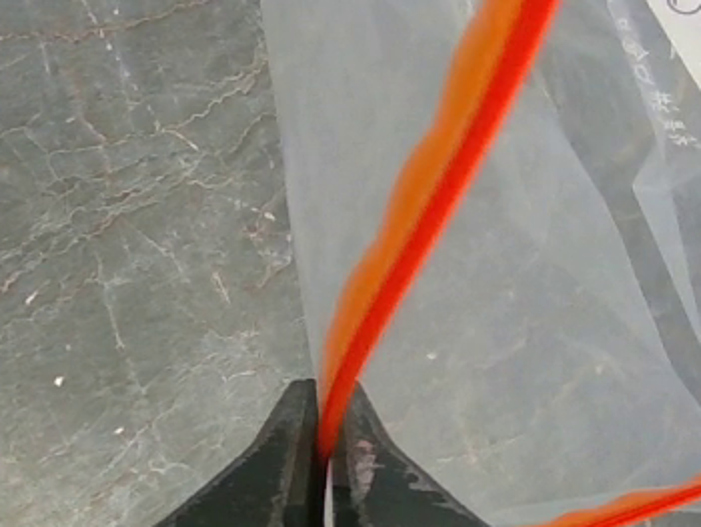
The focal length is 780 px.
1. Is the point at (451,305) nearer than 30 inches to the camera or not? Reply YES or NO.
YES
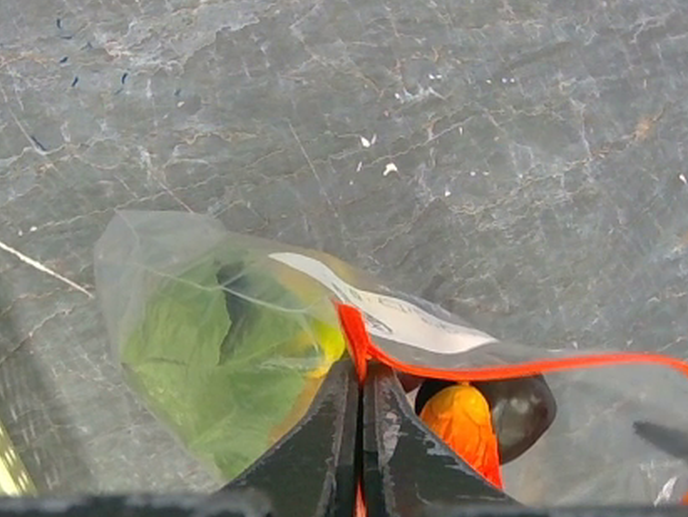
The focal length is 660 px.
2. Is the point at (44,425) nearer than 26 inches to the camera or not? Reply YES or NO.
YES
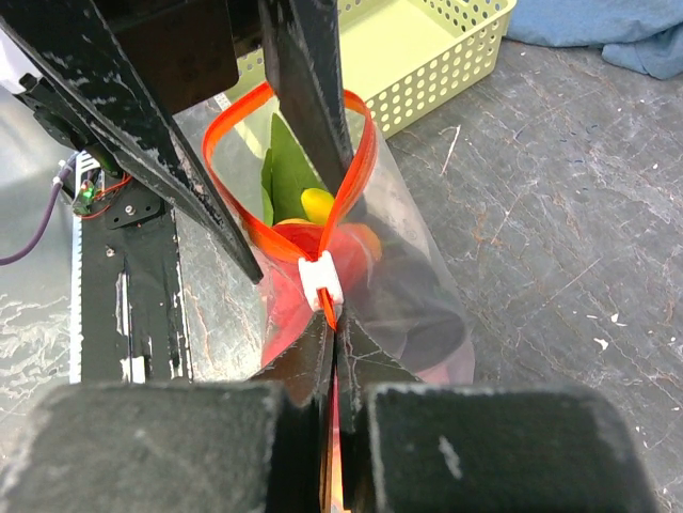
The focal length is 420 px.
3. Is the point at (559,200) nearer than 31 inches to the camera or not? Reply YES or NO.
YES
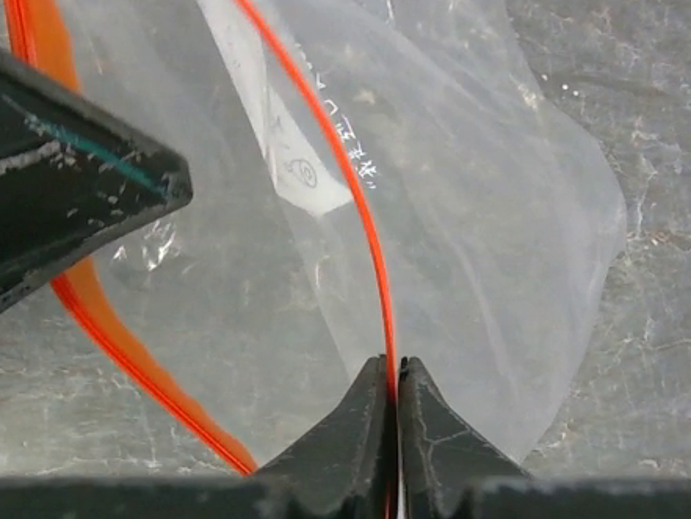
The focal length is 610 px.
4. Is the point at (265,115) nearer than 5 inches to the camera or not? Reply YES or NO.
NO
